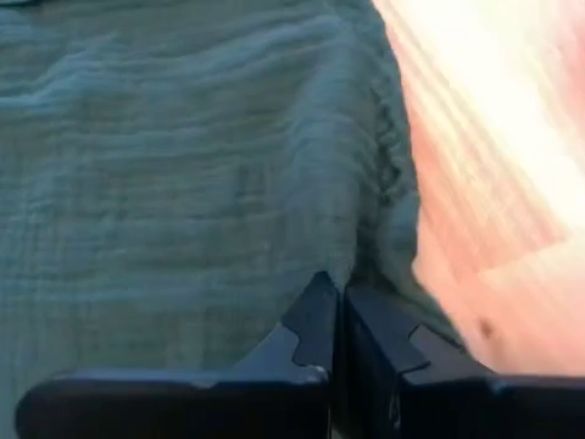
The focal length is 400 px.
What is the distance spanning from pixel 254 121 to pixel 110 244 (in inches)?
2.56

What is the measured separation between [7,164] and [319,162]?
11.7cm

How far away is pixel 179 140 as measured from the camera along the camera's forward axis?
140 mm

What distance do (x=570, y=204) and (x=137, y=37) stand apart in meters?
0.165

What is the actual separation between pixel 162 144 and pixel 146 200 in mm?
21

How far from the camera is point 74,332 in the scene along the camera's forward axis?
0.124m

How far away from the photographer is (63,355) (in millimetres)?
123

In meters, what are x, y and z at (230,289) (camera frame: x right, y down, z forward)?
(-0.019, 0.022, 0.123)

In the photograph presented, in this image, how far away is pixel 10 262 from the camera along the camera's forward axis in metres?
0.134

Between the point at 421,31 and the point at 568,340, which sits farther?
the point at 421,31

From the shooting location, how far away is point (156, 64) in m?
0.150

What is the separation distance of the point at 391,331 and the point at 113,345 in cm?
9.1

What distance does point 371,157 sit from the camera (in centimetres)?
12.7

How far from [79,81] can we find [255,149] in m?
0.075

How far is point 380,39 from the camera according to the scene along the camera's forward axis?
0.143 meters

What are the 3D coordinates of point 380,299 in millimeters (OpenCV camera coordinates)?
(19, 17, 85)

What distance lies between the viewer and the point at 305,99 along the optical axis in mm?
136

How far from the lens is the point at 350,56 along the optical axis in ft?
0.451

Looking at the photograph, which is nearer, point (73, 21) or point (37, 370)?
point (37, 370)

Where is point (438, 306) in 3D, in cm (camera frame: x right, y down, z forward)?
(4.2, 2.5, 11.5)

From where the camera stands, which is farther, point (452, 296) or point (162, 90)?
point (162, 90)
